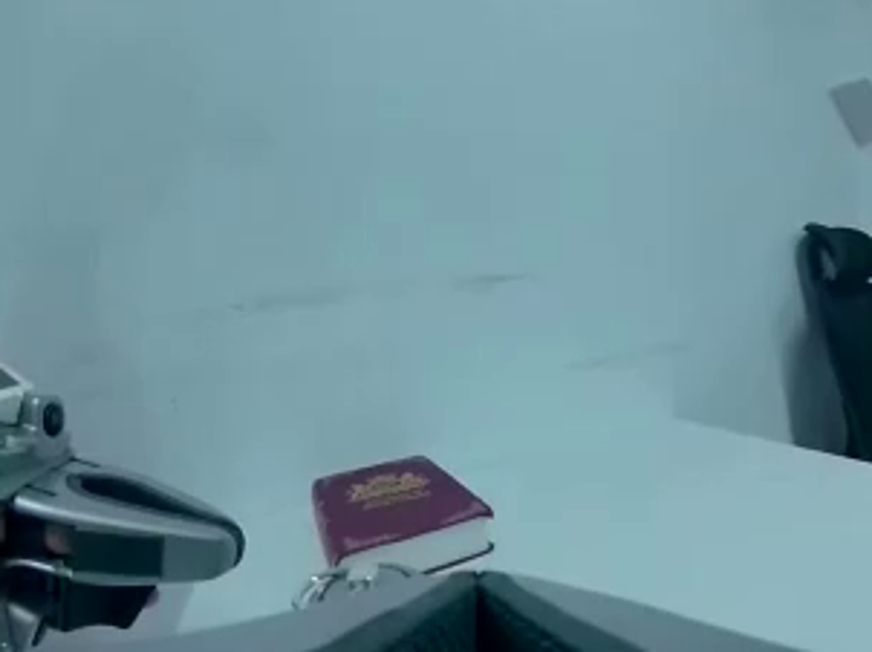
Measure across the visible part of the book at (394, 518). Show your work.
True span ≈ 17.0 cm
Endpoints: (318, 534), (479, 502)
Span in pixels = √((479 − 318)² + (534 − 502)²) = 164 px
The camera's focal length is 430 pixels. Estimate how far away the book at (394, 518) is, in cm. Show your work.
Distance from the camera = focal length × true span / span in pixels = 430 × 17.0 / 164 = 44.6 cm
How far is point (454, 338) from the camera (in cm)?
66.0
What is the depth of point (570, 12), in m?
0.712
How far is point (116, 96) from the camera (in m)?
0.464
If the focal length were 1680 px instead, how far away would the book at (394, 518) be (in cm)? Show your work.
Distance from the camera = focal length × true span / span in pixels = 1680 × 17.0 / 164 = 174.1 cm
